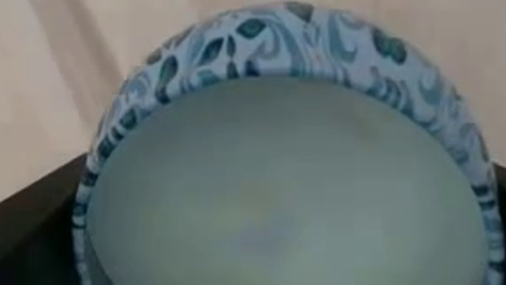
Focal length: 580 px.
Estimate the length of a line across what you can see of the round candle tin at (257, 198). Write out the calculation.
Real size ≈ 6.1 cm
Endpoints: (75, 198), (496, 198)
Apparent size = 496 − 75 = 421 px
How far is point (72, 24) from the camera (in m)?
0.237
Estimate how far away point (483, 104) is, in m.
0.190
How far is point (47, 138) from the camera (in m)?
0.243
